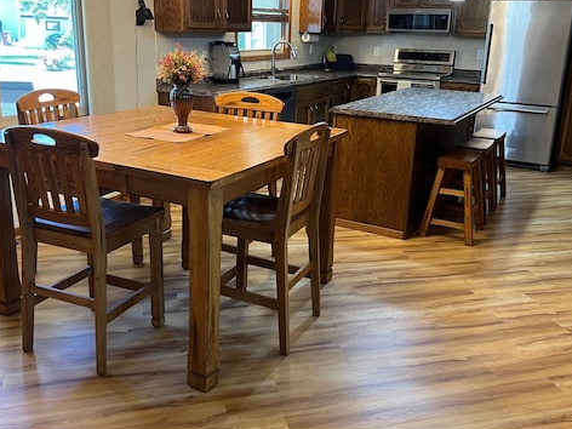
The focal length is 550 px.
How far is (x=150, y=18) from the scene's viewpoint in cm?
416

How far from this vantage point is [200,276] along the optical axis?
2.03 metres

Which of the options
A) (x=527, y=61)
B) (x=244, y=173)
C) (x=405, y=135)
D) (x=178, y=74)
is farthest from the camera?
(x=527, y=61)

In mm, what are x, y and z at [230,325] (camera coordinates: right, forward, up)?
(-267, 2668, -534)

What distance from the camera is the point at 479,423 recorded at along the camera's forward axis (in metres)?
2.05

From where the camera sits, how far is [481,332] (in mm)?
2673

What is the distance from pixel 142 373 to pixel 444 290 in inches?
67.3

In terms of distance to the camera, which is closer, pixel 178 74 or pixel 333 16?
pixel 178 74

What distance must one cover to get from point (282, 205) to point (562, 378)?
137 centimetres

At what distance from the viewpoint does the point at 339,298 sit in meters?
2.94

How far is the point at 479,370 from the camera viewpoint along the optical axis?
93.2 inches

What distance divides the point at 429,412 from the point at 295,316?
33.3 inches

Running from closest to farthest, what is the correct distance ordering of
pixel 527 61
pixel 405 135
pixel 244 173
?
1. pixel 244 173
2. pixel 405 135
3. pixel 527 61

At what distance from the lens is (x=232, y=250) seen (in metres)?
2.85

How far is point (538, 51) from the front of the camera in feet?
18.1

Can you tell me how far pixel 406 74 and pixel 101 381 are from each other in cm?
525

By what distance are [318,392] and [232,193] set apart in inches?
33.6

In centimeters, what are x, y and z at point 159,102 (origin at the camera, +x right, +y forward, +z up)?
(-106, 452, 94)

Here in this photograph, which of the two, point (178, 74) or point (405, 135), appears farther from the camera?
point (405, 135)

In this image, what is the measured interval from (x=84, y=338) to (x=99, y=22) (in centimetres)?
237

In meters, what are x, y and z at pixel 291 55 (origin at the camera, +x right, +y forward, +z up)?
(0.06, 6.34, 1.87)

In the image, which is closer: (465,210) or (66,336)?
(66,336)

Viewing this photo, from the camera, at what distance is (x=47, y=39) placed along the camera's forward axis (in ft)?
12.1
